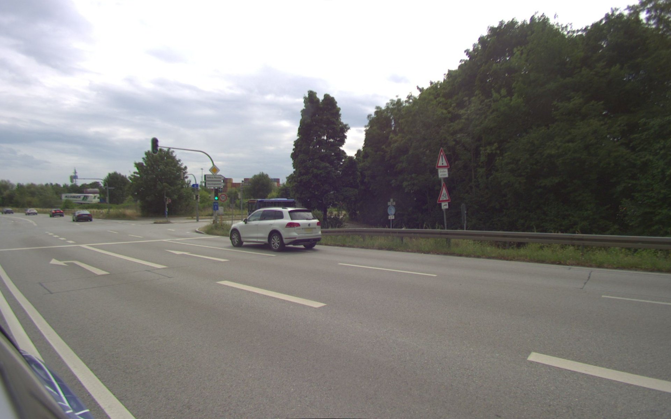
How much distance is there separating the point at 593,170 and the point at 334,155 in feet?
54.8

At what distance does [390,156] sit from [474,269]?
21153 millimetres

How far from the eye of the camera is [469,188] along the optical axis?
22.8 m

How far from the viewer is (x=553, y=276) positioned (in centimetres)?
776

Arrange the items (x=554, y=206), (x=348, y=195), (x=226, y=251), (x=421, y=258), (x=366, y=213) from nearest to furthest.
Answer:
(x=421, y=258)
(x=226, y=251)
(x=554, y=206)
(x=348, y=195)
(x=366, y=213)

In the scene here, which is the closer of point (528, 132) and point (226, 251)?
point (226, 251)

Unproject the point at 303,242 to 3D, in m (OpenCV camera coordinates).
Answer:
(-0.96, 1.18, 12.34)

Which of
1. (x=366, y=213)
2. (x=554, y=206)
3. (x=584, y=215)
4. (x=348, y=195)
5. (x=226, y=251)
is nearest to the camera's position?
(x=226, y=251)

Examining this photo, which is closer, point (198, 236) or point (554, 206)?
point (554, 206)

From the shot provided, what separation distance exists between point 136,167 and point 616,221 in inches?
2185

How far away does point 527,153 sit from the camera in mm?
19544

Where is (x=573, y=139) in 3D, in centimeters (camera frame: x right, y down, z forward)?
(1307, -362, 1877)

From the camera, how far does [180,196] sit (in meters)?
54.4

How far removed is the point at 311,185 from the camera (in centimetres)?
2735

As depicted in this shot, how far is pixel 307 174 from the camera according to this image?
90.3 ft

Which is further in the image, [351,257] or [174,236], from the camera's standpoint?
[174,236]

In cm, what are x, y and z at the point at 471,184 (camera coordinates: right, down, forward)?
(927, -150, 2285)

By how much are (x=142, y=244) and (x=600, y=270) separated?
61.4 feet

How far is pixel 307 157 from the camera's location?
27933 mm

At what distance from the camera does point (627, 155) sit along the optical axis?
1687 cm

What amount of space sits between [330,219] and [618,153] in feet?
47.4

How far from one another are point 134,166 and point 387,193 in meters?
41.9

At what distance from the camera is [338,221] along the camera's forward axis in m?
13.0
